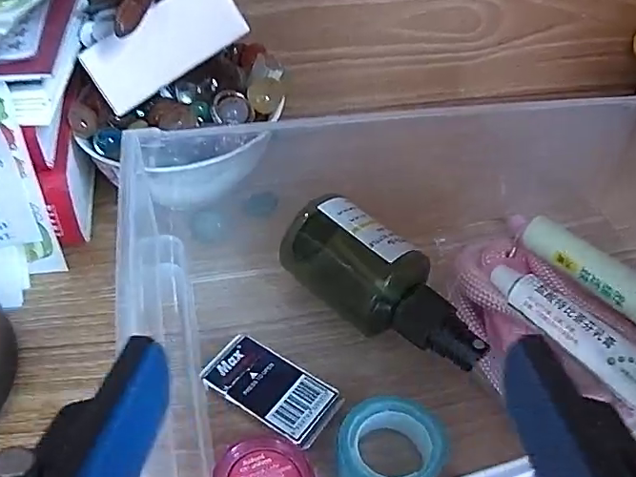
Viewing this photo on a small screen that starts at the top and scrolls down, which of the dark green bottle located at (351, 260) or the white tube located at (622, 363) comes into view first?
the dark green bottle

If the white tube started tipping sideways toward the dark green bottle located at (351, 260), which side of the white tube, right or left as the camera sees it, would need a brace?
left

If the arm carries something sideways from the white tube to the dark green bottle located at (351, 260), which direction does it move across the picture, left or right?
left

